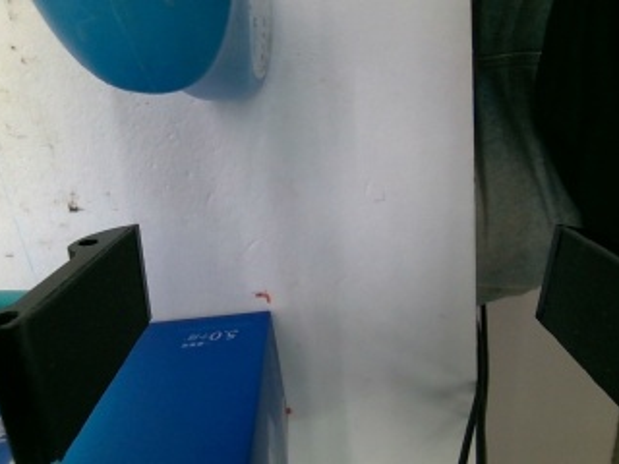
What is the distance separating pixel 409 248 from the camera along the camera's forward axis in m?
0.280

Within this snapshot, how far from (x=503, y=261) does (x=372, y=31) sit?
0.876 ft

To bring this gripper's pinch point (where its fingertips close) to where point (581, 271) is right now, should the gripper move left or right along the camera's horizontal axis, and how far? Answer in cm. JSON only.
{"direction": "right", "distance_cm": 4.9}

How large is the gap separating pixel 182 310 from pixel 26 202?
4.76 inches

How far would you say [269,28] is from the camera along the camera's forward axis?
238mm

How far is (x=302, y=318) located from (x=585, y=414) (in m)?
1.194

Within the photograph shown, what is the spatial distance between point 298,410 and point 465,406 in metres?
0.126

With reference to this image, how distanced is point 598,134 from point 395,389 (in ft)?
0.841

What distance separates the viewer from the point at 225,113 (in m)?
0.252

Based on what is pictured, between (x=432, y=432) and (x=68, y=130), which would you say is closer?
(x=68, y=130)

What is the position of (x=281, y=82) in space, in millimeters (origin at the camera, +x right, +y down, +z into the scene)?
(-17, -89, 248)

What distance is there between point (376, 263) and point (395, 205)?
1.62 inches

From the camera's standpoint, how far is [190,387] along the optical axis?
217mm

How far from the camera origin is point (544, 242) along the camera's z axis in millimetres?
396

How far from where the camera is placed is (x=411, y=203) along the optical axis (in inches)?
10.66

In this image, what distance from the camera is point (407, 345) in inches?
11.82

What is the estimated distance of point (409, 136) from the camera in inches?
10.19

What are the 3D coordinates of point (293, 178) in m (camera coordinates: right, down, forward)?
(-0.010, -0.033, 0.264)

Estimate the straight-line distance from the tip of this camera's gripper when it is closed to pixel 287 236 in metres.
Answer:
0.163

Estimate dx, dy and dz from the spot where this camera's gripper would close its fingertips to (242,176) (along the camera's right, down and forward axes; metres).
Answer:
(-0.050, -0.042, 0.150)

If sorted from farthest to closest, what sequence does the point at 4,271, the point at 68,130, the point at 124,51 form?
the point at 4,271 > the point at 68,130 > the point at 124,51

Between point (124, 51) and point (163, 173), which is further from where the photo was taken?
point (163, 173)

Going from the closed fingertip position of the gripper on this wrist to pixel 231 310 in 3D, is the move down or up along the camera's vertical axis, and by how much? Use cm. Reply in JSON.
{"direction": "down", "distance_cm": 4.7}

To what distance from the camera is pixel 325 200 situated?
0.269 metres

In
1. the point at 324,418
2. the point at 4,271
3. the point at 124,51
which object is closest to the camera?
the point at 124,51

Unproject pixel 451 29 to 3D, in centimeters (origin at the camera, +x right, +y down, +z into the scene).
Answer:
(8.2, -11.7, 24.3)

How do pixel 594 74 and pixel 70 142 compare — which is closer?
pixel 70 142
